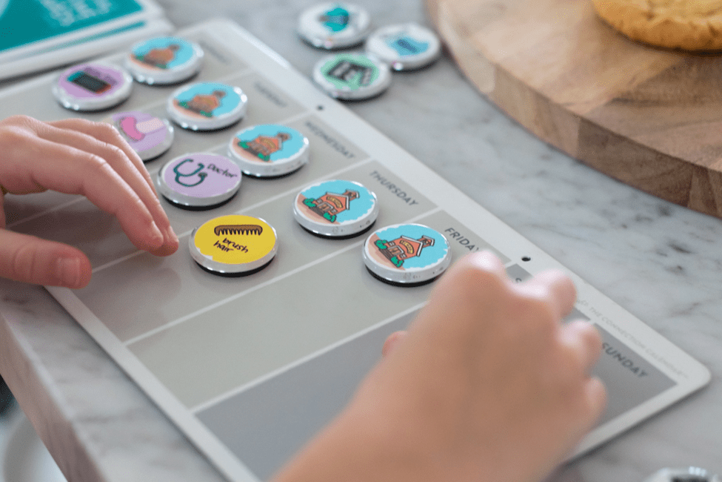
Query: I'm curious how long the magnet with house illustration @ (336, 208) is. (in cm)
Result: 3.1 cm
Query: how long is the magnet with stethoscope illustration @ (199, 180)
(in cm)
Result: 3.3 cm
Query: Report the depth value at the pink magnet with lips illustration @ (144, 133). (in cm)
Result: 44.2 cm
